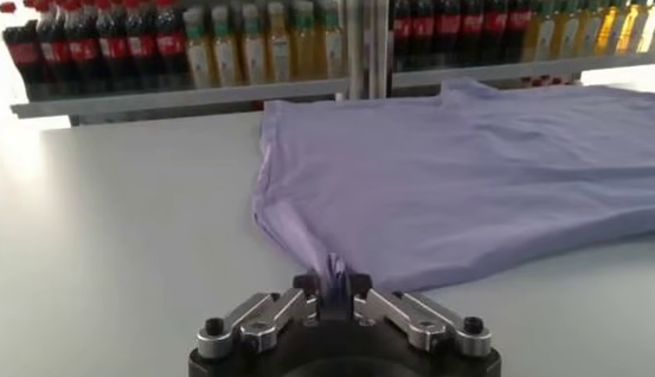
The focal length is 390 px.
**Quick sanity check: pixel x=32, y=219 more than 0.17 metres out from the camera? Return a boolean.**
True

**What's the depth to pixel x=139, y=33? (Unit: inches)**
34.3 inches

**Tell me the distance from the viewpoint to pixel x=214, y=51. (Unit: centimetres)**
92.8 centimetres

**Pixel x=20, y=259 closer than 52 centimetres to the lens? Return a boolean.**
True

